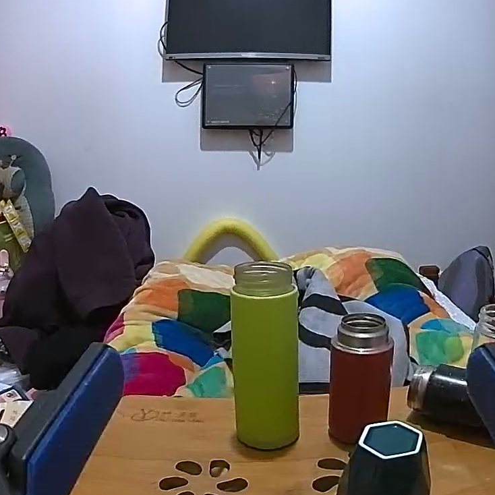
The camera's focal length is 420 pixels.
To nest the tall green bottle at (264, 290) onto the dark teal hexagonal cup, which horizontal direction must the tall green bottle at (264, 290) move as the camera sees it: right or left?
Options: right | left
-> right
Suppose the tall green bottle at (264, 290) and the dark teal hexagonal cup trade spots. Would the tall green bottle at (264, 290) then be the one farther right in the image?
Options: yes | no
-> yes
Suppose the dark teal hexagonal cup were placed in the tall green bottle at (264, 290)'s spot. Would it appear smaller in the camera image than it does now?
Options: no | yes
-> yes
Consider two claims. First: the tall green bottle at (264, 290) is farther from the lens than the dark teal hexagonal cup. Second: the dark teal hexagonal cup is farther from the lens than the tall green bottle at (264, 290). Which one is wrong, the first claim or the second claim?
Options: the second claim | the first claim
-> the second claim
